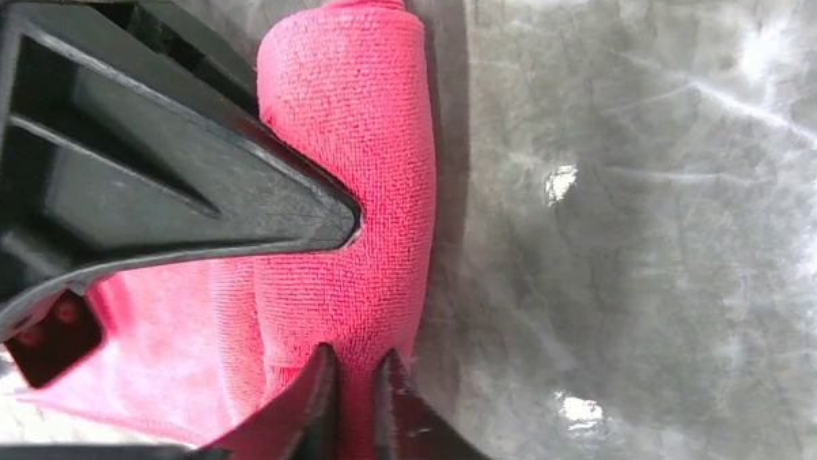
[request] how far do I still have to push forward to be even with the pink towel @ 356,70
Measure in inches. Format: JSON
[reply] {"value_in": 1.3}
